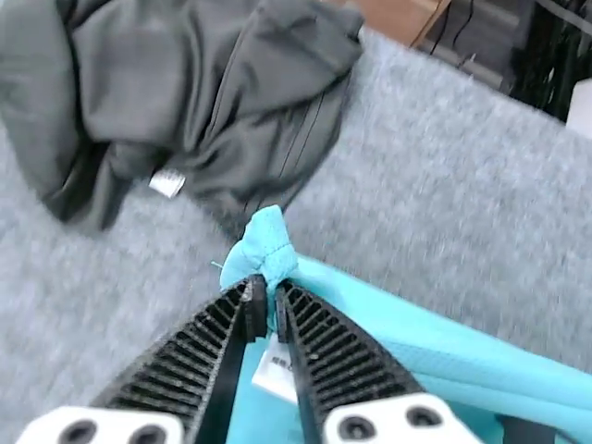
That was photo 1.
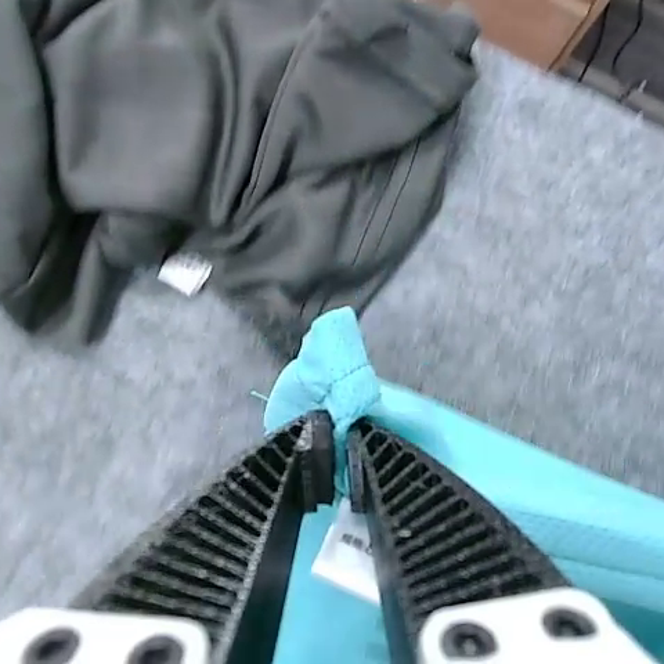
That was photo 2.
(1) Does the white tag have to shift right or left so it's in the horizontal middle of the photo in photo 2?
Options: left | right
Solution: right
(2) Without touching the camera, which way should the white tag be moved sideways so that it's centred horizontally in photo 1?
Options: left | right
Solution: right
